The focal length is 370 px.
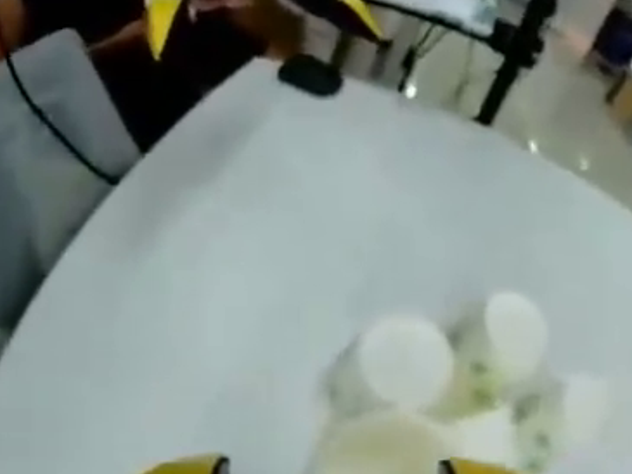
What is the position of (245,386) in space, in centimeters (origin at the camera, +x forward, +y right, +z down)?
(22.8, -4.9, 9.9)

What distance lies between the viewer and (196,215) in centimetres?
31.6

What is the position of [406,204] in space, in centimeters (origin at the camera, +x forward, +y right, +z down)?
(36.7, 9.1, -3.4)

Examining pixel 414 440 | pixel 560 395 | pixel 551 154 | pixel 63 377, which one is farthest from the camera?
pixel 551 154

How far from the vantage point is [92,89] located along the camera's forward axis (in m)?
0.285

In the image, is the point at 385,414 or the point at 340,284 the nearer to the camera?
the point at 385,414

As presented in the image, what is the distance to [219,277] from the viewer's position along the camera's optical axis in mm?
280

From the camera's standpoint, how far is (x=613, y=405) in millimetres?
250

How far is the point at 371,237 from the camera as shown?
32.9cm

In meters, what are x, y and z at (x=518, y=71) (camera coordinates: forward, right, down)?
(0.541, 0.351, -0.315)

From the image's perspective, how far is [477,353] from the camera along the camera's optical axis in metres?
0.200

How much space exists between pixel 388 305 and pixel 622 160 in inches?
159.98

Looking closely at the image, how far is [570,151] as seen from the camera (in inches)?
97.62

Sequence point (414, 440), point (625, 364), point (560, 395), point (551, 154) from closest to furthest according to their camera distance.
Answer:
1. point (414, 440)
2. point (560, 395)
3. point (625, 364)
4. point (551, 154)

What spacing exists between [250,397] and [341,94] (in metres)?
0.422

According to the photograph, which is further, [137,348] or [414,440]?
[137,348]

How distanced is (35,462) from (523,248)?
49.3cm

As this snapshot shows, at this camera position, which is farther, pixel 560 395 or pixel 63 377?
pixel 63 377

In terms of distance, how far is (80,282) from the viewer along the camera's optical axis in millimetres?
256

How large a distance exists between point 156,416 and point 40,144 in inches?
9.89

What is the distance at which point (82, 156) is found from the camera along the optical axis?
295mm

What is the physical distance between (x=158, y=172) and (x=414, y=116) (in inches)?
13.67

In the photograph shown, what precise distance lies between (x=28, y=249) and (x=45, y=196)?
0.050m
